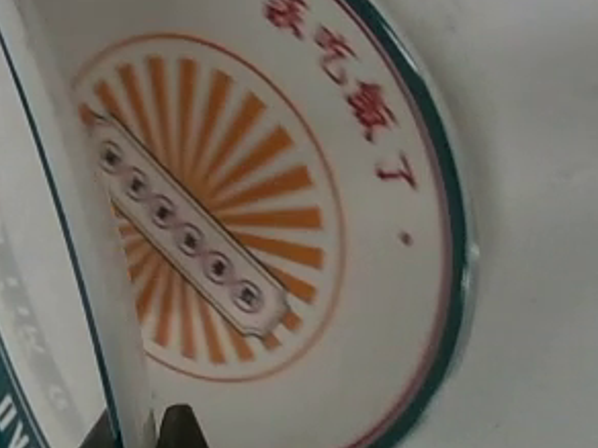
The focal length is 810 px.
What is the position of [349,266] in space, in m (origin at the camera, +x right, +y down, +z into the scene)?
(0.013, 0.012, 0.227)

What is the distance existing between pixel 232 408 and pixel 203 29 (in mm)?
120

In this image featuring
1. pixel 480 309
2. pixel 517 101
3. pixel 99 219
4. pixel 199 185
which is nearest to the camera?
pixel 99 219

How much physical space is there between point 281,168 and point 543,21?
7.4cm

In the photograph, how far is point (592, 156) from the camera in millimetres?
197

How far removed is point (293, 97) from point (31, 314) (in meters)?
0.090

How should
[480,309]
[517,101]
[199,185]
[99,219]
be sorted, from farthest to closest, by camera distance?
[199,185]
[480,309]
[517,101]
[99,219]

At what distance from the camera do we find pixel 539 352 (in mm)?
218

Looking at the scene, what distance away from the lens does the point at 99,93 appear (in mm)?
254

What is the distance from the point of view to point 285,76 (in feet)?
0.722

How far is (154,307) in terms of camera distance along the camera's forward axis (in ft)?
0.891

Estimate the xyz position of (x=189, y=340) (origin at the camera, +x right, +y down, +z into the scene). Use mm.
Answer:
(-37, 39, 268)

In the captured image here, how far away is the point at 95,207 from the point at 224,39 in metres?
0.122

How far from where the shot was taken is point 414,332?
21.5 cm

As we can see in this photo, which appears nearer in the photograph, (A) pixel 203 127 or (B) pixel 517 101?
(B) pixel 517 101

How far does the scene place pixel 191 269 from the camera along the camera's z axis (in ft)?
0.847

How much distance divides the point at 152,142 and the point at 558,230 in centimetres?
11.8

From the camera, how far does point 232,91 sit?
0.230 m

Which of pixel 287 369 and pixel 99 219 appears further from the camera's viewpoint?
pixel 287 369

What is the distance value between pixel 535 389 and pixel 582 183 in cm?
5.7

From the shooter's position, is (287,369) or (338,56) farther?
(287,369)

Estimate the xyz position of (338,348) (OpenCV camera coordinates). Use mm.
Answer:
(11, 36, 235)

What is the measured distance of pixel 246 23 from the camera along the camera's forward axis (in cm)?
22.0
